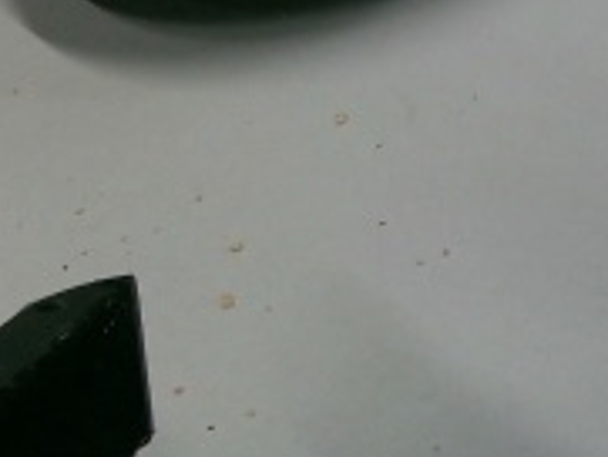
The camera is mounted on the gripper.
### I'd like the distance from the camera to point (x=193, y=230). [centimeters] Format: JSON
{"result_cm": 16.5}

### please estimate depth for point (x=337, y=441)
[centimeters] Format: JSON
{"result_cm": 12.4}

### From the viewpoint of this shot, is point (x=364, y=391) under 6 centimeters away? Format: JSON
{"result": false}

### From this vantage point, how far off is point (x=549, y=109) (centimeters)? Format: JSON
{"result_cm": 15.3}

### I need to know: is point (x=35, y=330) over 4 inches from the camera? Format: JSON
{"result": false}

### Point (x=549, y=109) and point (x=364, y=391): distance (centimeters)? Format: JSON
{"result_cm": 7.3}

